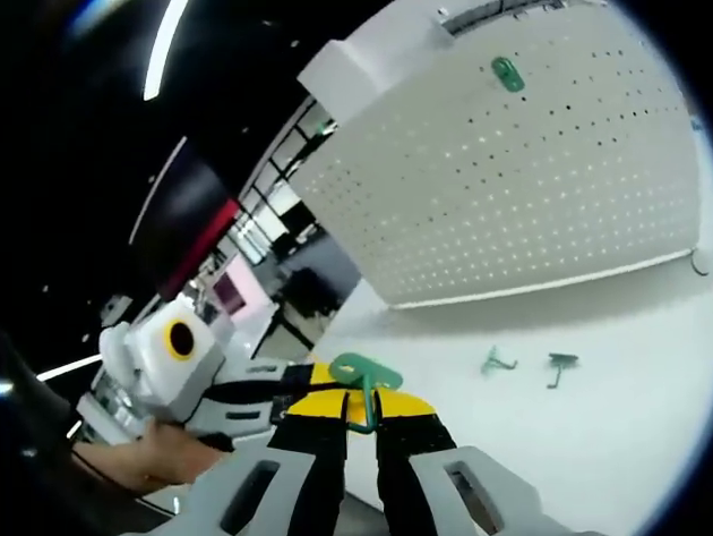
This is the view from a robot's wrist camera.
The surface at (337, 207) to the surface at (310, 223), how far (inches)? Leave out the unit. 111.2
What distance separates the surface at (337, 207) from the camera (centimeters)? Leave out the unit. 43.9
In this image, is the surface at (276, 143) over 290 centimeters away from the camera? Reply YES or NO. YES
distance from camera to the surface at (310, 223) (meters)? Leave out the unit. 3.161
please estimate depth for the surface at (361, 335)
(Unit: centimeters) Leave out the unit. 55.9
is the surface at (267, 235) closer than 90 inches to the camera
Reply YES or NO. NO
